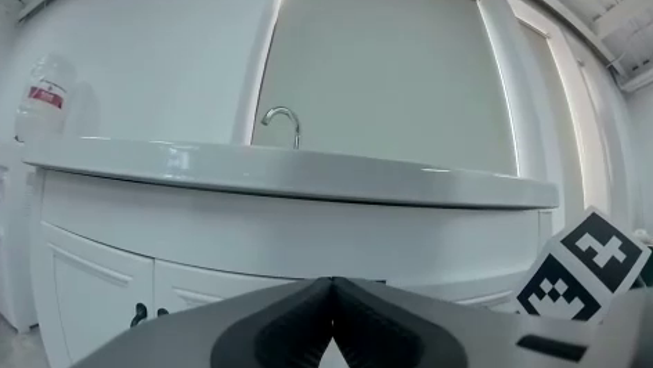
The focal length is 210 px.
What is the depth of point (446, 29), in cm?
113.2
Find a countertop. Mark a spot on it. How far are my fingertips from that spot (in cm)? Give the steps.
Where the fingertips would meet: at (344, 274), depth: about 11.0 cm
Countertop: at (303, 173), depth: about 21.8 cm
Forward = object depth - fingertip depth = 21.8 - 11.0 = 10.8 cm
Right of the fingertips: about -3.6 cm
Down from the fingertips: about -5.9 cm
Total distance = sqrt(forward^2 + right^2 + down^2) = sqrt(10.8^2 + (-3.6)^2 + (-5.9)^2) = 12.8 cm
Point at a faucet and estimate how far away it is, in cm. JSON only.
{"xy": [296, 122], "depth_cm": 67.6}
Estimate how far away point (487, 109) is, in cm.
106.1
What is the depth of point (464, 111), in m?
1.036
